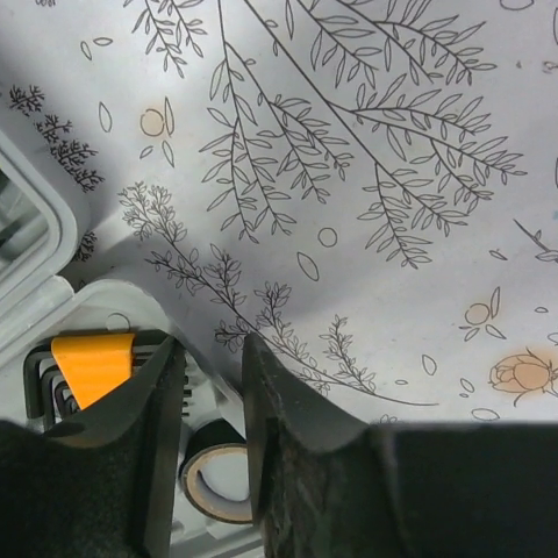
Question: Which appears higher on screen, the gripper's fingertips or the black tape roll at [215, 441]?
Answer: the gripper's fingertips

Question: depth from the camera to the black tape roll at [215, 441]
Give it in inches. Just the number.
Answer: 6.3

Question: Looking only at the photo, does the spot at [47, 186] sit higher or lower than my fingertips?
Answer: higher

